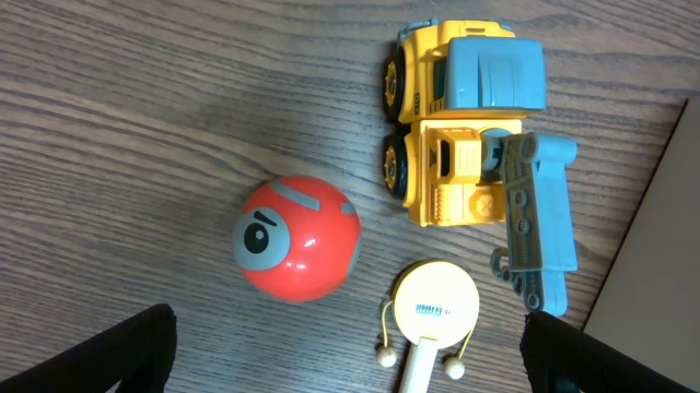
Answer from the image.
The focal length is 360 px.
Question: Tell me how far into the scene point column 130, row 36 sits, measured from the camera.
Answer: 17.9 centimeters

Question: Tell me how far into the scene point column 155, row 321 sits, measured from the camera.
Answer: 8.5 centimeters

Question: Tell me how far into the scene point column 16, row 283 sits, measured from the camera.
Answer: 18.3 centimeters

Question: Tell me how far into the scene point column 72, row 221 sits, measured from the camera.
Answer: 18.4 centimeters

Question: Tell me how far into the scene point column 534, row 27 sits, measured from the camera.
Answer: 20.1 centimeters

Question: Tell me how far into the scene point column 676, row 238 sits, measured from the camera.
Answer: 18.8 centimeters

